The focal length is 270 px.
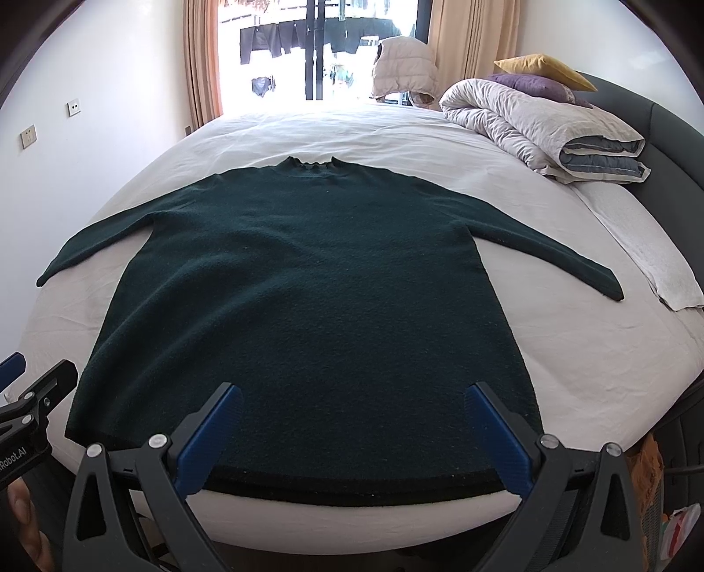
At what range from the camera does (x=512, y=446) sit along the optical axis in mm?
66

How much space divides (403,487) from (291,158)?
1.805 ft

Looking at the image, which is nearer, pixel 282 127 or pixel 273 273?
pixel 273 273

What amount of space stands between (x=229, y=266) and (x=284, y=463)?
0.213m

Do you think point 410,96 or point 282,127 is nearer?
point 282,127

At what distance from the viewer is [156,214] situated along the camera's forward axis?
1.082 ft

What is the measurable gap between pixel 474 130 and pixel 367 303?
126.1 cm

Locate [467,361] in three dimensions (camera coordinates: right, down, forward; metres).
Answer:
(0.104, 0.051, 0.228)

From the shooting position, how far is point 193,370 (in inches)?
7.73

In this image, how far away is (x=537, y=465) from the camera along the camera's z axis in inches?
2.15

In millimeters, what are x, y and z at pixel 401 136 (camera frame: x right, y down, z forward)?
(149, -517, 699)

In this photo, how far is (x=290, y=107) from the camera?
3.359 feet

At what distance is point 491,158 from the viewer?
0.687 meters

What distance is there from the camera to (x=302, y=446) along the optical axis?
171mm

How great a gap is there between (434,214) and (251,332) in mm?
314

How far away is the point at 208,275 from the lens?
26.6 cm

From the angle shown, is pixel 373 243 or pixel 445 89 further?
pixel 445 89

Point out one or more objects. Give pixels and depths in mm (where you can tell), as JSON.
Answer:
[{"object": "rolled blanket", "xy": [541, 128], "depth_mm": 600}, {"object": "dark green sweater", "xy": [317, 299], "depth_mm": 259}, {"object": "big white bed", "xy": [572, 352], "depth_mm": 247}, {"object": "pillows", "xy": [541, 73]}]
